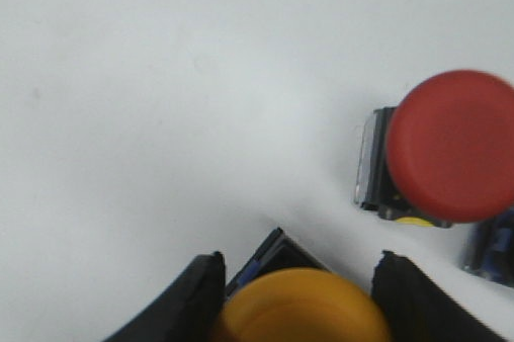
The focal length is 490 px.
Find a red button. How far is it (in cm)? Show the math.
Pixel: (462, 147)
Edge pixels: (462, 70), (462, 222)
Size in the image = 222 − 70 = 152 px
Actual size ≈ 3.7 cm
Distance = focal length × actual size ÷ size in the image = 490 × 3.7 ÷ 152 = 11.9 cm
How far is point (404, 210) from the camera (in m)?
0.157
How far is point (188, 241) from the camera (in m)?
0.192
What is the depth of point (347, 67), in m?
0.198
